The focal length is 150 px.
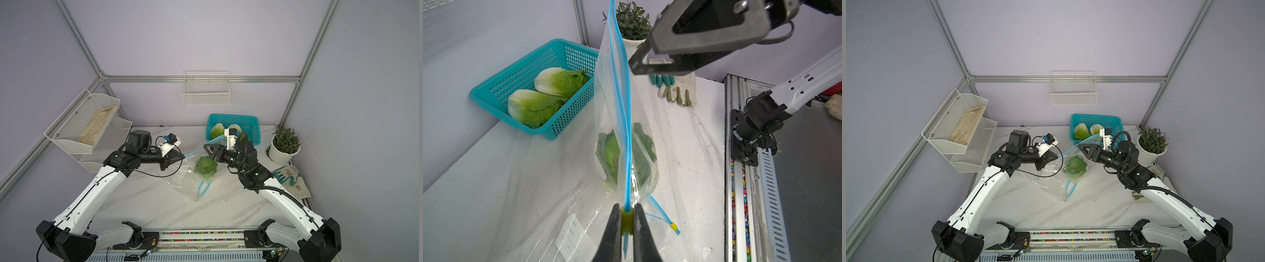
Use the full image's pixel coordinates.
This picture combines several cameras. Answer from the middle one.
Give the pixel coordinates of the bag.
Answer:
[604, 95]

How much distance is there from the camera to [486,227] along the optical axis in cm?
32.7

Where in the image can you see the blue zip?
(628,118)

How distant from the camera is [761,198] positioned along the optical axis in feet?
1.279

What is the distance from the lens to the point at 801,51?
53.4cm

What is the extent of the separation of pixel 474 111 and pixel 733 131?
802 millimetres

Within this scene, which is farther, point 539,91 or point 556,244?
point 539,91

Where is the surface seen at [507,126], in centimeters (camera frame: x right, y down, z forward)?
(-39.0, -0.8, 46.9)

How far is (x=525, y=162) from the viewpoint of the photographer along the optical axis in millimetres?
410

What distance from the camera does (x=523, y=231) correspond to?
32.7 cm

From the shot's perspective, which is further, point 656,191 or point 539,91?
point 539,91

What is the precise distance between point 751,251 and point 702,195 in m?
0.136

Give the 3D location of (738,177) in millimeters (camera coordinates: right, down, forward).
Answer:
(312, 130, 419)

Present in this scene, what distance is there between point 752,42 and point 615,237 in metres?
0.155

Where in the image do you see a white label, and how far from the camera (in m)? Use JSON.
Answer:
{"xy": [570, 236], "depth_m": 0.326}

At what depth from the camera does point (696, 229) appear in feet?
1.130

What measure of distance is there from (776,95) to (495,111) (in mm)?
708

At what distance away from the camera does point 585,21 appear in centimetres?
71.2

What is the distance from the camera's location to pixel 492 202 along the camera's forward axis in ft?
1.160

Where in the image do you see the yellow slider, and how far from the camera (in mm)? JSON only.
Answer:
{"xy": [627, 220], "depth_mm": 82}

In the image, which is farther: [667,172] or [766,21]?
[667,172]
